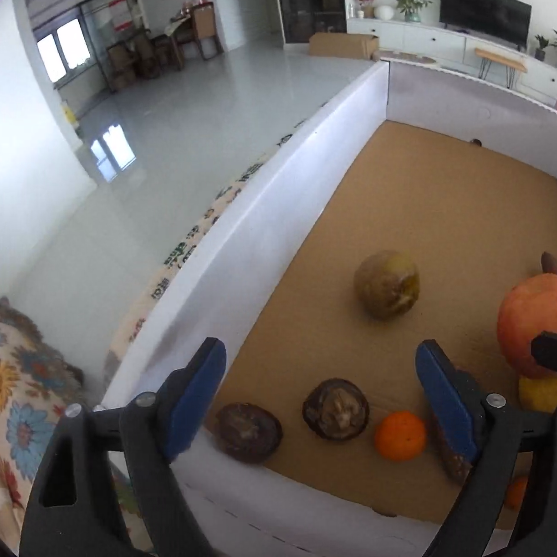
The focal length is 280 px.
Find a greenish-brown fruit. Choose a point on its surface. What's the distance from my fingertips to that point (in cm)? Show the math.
Where the fingertips would meet: at (318, 339), depth ~ 13.1 cm
Greenish-brown fruit: at (385, 291), depth ~ 18.1 cm
Forward = object depth - fingertip depth = 18.1 - 13.1 = 5.0 cm
Right of the fingertips ~ 4.4 cm
Down from the fingertips ~ -1.8 cm
Straight-line distance = sqrt(forward**2 + right**2 + down**2) = sqrt(5.0**2 + 4.4**2 + (-1.8)**2) = 6.9 cm
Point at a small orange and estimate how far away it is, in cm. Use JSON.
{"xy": [400, 434], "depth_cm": 13.9}
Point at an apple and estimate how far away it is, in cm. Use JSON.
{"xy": [540, 319], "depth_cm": 11.4}
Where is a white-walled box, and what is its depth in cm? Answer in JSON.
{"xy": [277, 201], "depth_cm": 17.7}
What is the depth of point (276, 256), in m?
0.208
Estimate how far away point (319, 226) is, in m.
0.262
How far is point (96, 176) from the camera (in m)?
1.467
